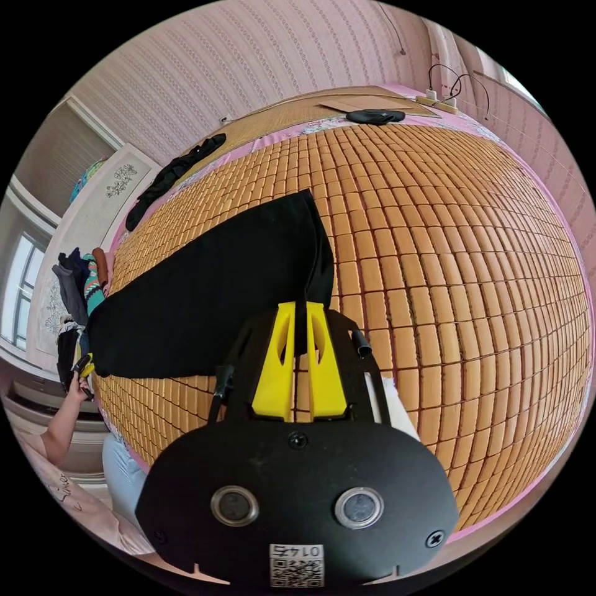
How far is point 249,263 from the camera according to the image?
0.718ft

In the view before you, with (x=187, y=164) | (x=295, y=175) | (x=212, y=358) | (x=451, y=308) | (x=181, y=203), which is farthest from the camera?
(x=187, y=164)

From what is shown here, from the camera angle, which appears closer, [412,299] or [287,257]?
[412,299]

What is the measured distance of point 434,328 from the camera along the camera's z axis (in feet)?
0.434

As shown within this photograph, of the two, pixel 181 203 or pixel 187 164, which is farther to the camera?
pixel 187 164

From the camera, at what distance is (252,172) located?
0.318 m

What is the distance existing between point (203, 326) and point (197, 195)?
1.340 feet

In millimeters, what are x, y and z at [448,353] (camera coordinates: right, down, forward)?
(137, 46, 120)

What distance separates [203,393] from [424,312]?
269 mm

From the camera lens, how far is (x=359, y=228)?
0.190 metres

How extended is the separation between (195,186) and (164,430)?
0.638 m

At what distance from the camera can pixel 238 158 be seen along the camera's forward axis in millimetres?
392

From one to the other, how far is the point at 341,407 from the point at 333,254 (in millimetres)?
166

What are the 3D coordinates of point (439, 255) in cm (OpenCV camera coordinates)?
(15.3, -5.2, 14.9)

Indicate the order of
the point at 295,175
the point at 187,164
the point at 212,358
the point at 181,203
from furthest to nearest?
the point at 187,164
the point at 181,203
the point at 295,175
the point at 212,358

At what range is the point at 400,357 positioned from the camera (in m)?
0.136

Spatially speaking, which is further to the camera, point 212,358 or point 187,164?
point 187,164

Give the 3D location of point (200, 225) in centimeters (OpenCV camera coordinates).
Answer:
(-20.9, -16.5, 31.3)

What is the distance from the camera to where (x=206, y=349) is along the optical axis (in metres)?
0.204

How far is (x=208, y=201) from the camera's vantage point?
1.117ft

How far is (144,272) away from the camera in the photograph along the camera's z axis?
325 mm

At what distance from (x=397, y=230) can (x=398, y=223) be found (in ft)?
0.042

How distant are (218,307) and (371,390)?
0.206 m
